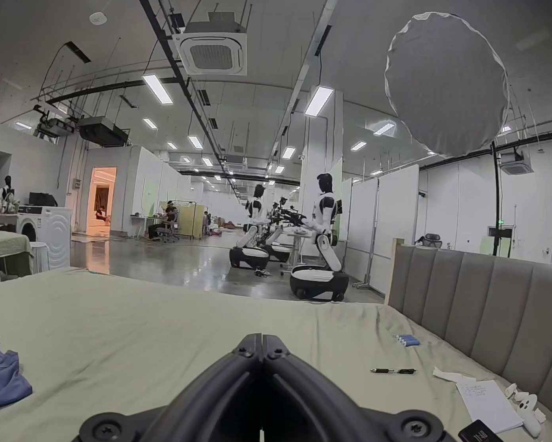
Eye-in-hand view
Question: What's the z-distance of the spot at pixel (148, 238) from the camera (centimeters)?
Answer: 655.3

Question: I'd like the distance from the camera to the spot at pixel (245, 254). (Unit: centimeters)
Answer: 391.5

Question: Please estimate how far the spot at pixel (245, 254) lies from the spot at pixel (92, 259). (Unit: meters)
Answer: 2.929

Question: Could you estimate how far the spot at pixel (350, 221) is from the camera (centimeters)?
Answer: 436.5

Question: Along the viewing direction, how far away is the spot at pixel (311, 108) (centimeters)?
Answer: 454.1

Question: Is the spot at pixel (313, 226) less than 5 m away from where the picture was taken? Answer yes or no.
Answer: Yes.

